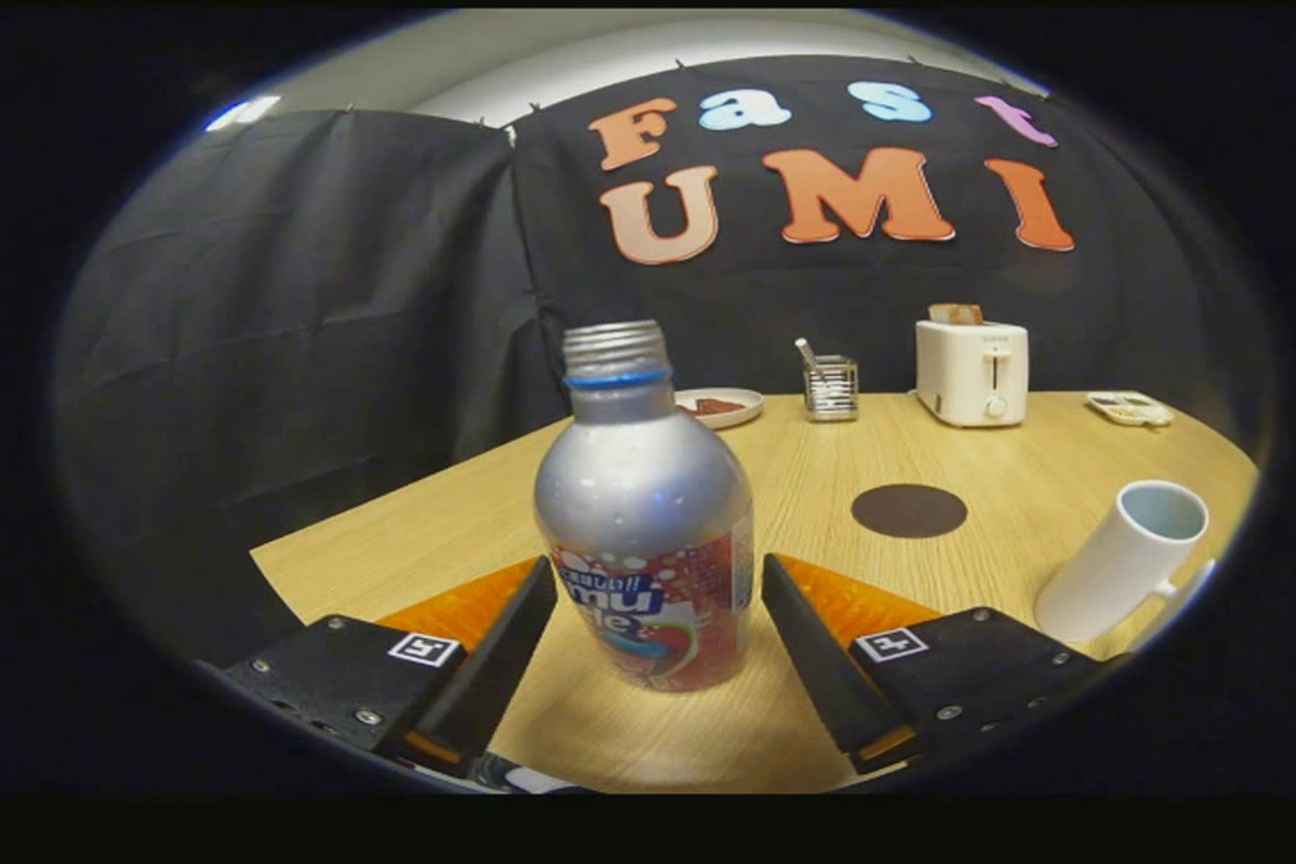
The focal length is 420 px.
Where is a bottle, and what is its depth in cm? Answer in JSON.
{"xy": [642, 480], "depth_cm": 12.0}
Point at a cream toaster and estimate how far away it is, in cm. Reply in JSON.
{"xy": [973, 354], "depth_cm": 38.5}
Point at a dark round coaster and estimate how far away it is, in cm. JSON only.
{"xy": [910, 512], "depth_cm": 28.1}
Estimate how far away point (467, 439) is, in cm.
105.1
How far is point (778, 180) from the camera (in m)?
0.710
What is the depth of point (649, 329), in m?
0.126
